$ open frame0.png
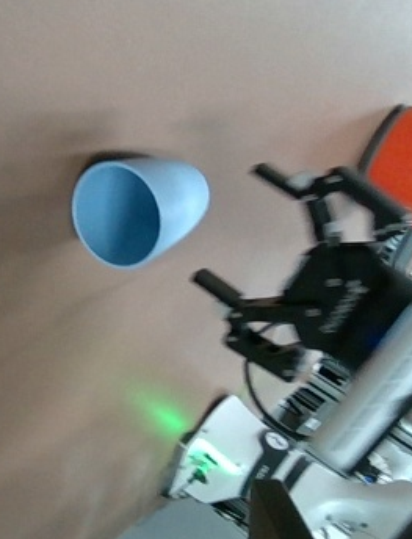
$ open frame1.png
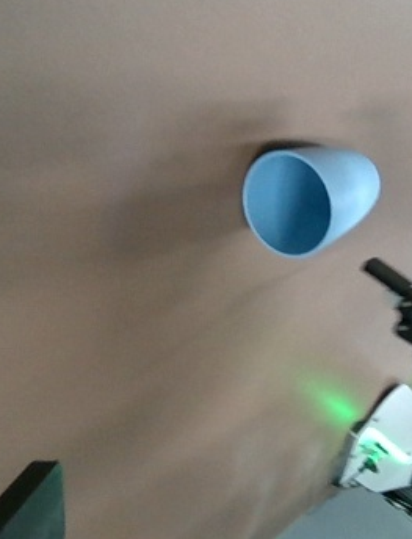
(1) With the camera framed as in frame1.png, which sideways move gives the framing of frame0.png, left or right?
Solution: right
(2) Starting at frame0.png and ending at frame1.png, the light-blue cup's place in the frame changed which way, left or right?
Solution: right
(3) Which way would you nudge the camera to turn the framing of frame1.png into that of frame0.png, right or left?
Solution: right
